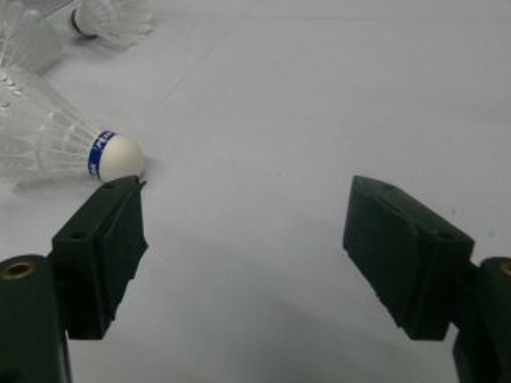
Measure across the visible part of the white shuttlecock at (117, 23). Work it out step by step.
Real size ≈ 7.3 cm
Opposite edges: (69, 23), (149, 23)
Apparent size = 149 - 69 = 80 px
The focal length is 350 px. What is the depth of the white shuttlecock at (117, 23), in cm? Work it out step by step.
Depth = focal length · real size / apparent size = 350 · 7.3 / 80 = 31.9 cm
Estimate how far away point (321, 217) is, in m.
0.149
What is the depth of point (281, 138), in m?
0.187
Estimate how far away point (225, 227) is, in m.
0.154
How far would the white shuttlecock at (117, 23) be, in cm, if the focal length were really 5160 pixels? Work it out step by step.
Depth = focal length · real size / apparent size = 5160 · 7.3 / 80 = 470.9 cm
